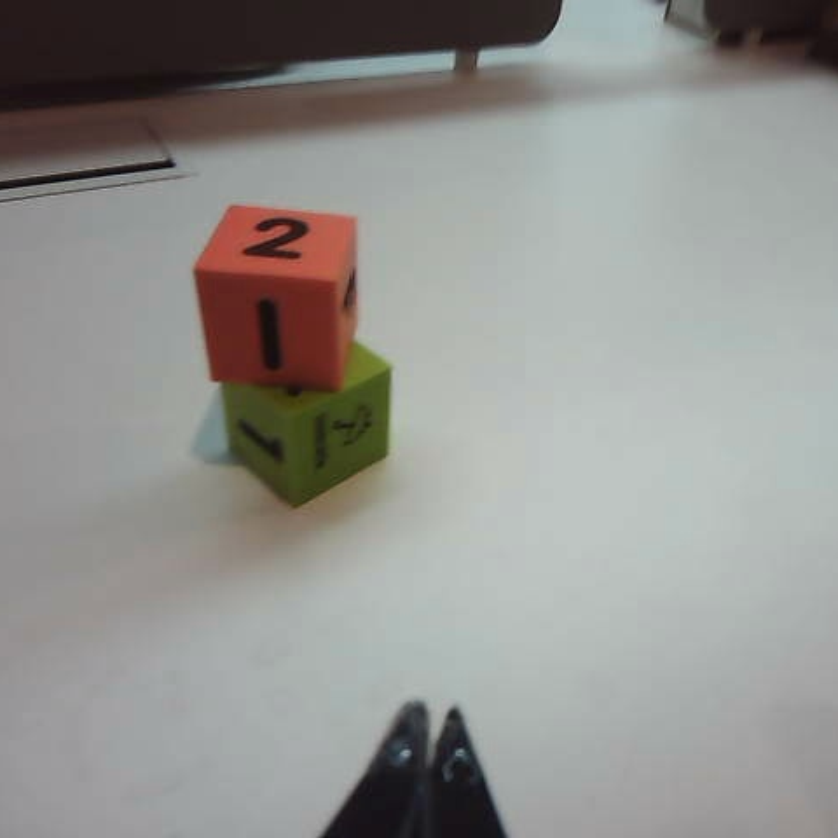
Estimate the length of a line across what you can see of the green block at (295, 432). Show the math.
Real size ~ 7.0 cm
Endpoints: (235, 451), (389, 404)
Apparent size = sqrt((389 - 235)**2 + (451 - 404)**2) = 161 px
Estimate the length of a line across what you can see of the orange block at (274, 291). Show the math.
Real size ~ 7.1 cm
Endpoints: (267, 385), (282, 209)
Apparent size = sqrt((282 - 267)**2 + (385 - 209)**2) = 177 px
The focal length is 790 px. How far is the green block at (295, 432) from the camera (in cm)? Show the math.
Depth = focal length * real size / apparent size = 790 * 7.0 / 161 = 34.3 cm
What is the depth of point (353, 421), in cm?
33.4
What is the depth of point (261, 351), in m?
0.31
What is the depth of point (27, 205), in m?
0.51
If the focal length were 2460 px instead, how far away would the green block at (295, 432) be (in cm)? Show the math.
Depth = focal length * real size / apparent size = 2460 * 7.0 / 161 = 107.0 cm
